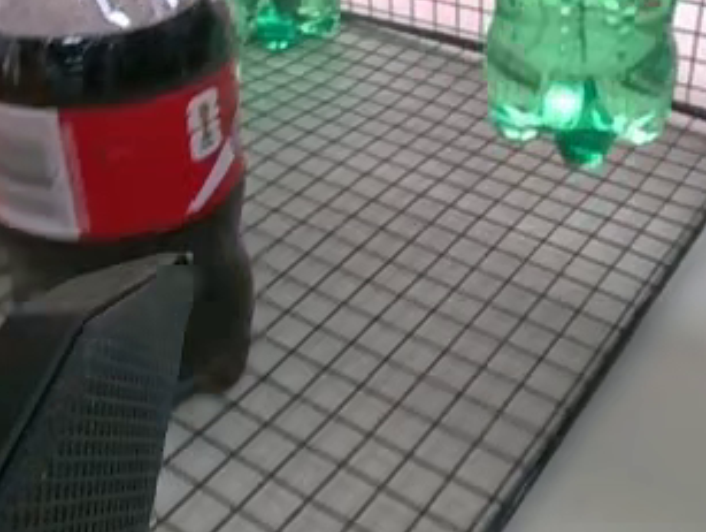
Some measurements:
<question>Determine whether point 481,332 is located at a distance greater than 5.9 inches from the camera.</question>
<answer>Yes.</answer>
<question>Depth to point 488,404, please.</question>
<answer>Approximately 10.1 inches.</answer>
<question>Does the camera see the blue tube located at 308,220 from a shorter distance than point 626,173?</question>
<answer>Not in this picture.</answer>
